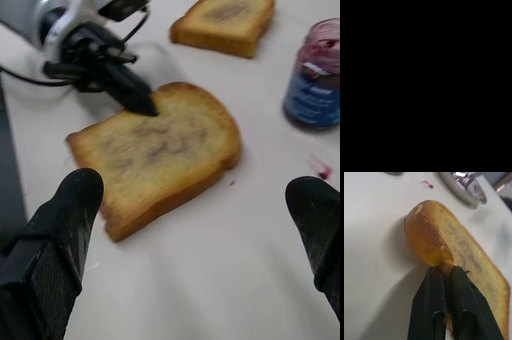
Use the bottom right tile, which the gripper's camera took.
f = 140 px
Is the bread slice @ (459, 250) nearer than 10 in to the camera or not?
Yep.

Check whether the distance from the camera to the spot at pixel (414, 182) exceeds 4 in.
Yep.

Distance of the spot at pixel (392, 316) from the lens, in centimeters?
8.3 cm.

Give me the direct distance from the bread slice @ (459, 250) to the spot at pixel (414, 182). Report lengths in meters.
0.116 m.

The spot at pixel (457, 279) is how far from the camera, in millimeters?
75 mm.

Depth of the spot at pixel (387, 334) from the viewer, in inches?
3.0 in.

